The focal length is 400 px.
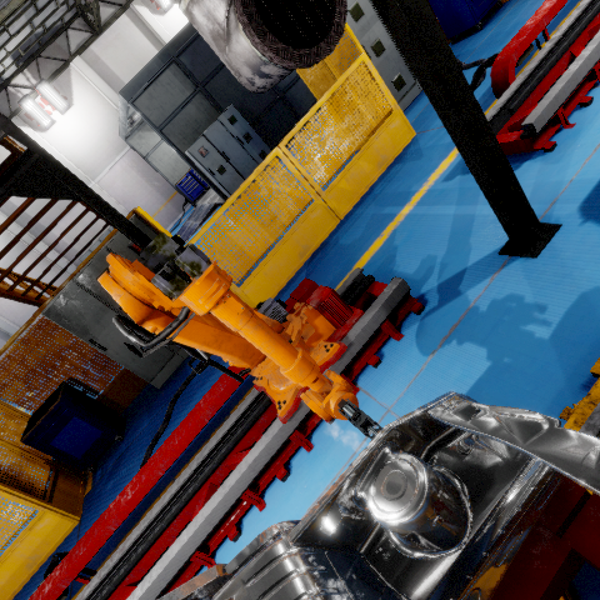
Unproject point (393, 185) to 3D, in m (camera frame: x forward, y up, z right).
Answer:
(6.07, 1.71, 1.42)

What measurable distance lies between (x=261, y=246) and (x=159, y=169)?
16436 mm

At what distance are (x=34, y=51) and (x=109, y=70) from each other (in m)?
3.00

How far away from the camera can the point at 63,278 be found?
21314mm

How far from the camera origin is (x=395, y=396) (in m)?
3.24

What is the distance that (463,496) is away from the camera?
5.07 feet

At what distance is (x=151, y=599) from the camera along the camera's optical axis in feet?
10.6

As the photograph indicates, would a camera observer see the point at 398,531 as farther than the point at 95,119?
No

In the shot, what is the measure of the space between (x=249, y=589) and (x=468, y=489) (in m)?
0.92

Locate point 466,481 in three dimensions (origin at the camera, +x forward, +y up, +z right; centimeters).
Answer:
(158, -75, 69)

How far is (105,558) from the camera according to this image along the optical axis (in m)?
4.69

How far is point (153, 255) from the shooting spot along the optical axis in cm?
218

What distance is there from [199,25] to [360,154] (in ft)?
14.3

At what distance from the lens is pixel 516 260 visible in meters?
3.32

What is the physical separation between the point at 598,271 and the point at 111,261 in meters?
3.10

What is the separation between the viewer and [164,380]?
23.7ft

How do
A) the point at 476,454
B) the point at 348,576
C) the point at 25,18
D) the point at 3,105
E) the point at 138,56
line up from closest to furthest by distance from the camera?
1. the point at 348,576
2. the point at 476,454
3. the point at 25,18
4. the point at 3,105
5. the point at 138,56

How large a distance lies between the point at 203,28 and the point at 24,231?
19.0 ft

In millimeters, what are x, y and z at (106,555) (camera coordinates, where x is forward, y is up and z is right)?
(4708, -3047, -2281)

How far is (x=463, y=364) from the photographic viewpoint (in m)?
2.99

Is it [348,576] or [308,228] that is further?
[308,228]

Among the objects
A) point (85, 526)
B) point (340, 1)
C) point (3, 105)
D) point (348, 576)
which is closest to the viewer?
point (348, 576)
